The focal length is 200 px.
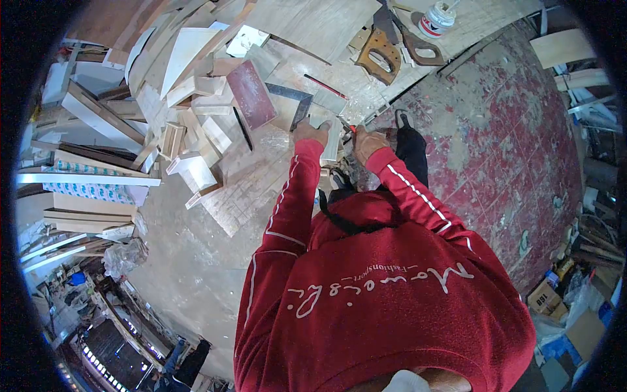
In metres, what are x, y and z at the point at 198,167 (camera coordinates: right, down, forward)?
(-0.417, -0.117, 0.564)

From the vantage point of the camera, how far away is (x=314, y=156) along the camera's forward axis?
409 millimetres

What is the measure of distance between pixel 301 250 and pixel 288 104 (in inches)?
14.80

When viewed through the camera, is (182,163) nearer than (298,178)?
No

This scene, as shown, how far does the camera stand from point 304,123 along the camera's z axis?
1.392 feet

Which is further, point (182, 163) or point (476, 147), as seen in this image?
point (476, 147)

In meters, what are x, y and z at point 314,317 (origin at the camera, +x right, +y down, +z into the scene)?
(-0.011, 0.129, 0.200)

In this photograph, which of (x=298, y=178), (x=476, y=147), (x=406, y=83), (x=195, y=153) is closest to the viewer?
(x=298, y=178)

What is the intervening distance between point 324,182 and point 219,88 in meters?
0.87

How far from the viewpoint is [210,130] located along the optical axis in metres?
0.53

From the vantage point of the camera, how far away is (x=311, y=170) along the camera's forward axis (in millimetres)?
406

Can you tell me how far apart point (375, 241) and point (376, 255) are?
35 mm

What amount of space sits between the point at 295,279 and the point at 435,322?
7.67 inches

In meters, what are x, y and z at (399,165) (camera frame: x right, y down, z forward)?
(0.154, -0.078, 0.391)

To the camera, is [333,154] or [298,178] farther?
[333,154]

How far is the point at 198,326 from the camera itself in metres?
2.04

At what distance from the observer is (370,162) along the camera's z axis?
1.341ft

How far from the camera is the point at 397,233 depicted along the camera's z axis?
31.5 centimetres

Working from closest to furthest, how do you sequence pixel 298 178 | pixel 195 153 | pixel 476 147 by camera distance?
pixel 298 178, pixel 195 153, pixel 476 147

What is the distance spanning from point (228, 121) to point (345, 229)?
0.47m

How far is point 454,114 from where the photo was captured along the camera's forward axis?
3.185 feet

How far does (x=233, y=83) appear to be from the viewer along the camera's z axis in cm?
44.9

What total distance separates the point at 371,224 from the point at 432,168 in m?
0.96
